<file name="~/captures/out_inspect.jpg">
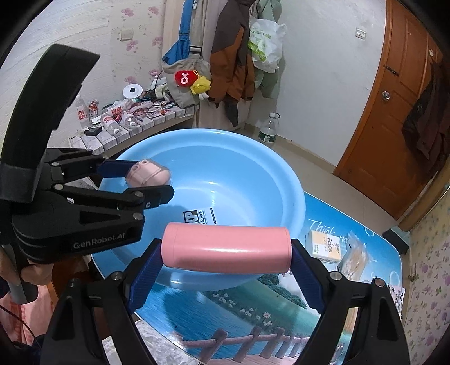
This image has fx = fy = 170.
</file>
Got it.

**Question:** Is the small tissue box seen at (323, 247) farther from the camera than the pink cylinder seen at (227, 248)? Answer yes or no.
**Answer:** Yes.

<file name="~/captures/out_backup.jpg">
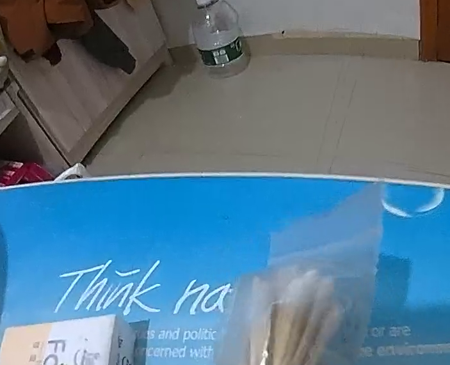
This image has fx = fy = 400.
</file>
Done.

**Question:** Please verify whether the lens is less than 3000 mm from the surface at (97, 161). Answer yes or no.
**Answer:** Yes.

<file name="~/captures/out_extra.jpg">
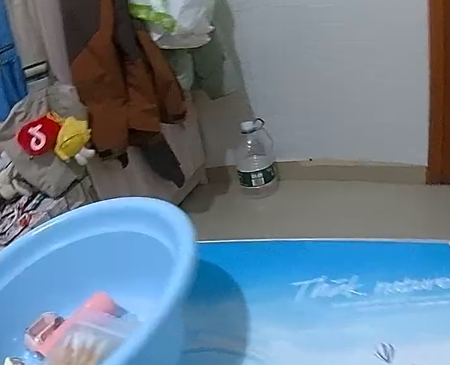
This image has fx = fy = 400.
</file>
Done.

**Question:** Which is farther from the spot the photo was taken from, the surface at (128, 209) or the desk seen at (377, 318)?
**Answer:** The surface at (128, 209).

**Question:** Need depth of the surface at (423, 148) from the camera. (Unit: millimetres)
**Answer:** 1465 mm.

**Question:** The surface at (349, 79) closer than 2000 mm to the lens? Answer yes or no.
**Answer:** Yes.

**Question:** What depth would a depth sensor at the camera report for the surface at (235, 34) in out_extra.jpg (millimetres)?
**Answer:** 1560 mm.

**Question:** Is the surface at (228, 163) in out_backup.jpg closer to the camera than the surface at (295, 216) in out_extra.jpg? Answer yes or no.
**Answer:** Yes.

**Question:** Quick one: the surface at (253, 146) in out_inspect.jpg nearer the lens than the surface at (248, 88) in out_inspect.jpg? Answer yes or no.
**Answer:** Yes.

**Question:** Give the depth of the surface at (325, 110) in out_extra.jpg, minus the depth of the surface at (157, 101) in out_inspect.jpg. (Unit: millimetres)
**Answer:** 654 mm.

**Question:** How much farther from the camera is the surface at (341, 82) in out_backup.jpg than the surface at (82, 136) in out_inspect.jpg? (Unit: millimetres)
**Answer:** 567 mm.

